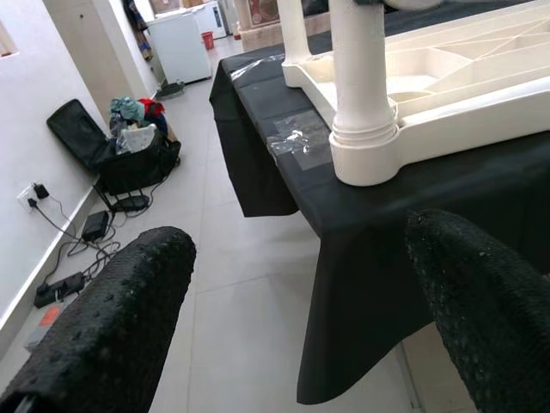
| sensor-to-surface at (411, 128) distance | 27.4 cm |
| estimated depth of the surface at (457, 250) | 7.7 cm |
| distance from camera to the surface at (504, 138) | 28.6 cm |
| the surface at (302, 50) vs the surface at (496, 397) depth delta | 48.1 cm |
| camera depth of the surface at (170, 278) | 8.3 cm |
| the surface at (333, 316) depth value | 28.5 cm |
